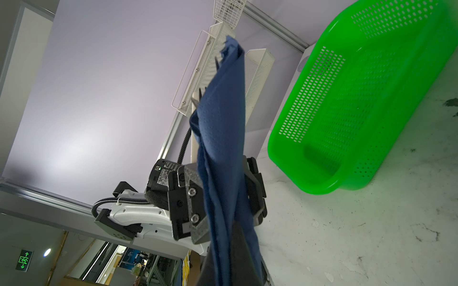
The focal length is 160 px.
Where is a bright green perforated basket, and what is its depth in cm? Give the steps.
Pixel: (384, 49)
Endpoints: (310, 56), (408, 119)
Apparent size = sqrt((408 - 310)^2 + (119 - 56)^2) = 117 px
Actual size ≈ 26.2 cm
Depth = focal length * actual size / apparent size = 160 * 26.2 / 117 = 35.8 cm
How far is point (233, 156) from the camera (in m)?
0.09
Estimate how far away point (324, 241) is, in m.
0.31
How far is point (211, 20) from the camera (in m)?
0.66
